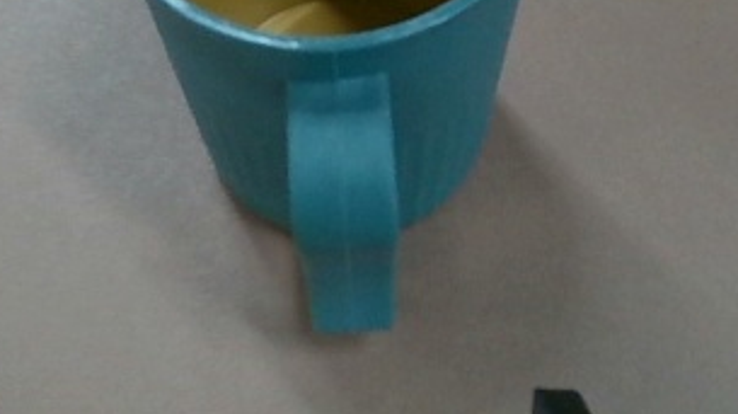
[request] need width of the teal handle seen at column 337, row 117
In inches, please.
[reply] About 0.7 inches
